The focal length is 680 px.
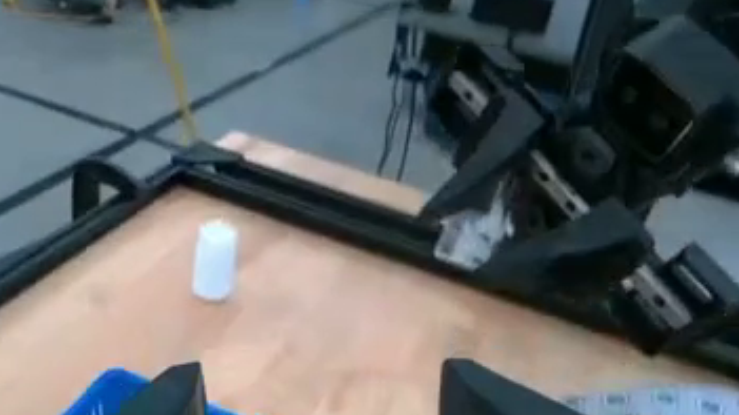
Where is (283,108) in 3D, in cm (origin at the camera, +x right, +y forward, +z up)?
(-43.5, 338.7, 48.5)

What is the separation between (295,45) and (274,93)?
3.020ft

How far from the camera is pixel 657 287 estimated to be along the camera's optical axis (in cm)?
33.3

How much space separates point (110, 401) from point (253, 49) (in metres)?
3.94

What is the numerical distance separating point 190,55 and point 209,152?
329.9cm

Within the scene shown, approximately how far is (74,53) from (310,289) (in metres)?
3.39

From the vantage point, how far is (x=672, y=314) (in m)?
0.33

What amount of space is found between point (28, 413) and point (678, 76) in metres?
0.40

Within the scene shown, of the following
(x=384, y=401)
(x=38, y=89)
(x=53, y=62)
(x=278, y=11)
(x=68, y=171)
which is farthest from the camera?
(x=278, y=11)

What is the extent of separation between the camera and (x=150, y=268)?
0.57 m

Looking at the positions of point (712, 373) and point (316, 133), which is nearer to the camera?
point (712, 373)

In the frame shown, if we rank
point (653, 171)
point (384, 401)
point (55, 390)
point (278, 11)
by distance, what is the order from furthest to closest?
point (278, 11) > point (384, 401) > point (55, 390) > point (653, 171)

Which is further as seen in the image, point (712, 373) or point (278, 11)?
point (278, 11)

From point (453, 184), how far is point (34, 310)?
0.34m

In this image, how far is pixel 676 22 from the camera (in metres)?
0.33

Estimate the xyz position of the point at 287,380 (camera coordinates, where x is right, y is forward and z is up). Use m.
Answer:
(-0.060, 0.485, -0.125)

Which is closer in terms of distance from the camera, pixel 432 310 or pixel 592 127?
pixel 592 127

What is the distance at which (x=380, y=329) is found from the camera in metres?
0.57

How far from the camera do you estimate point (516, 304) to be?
0.65 meters

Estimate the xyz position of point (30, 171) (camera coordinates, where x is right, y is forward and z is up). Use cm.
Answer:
(-123.5, 234.8, 13.7)

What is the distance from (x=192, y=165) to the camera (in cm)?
72.1

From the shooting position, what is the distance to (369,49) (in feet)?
14.99

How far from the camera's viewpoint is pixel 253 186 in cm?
70.6
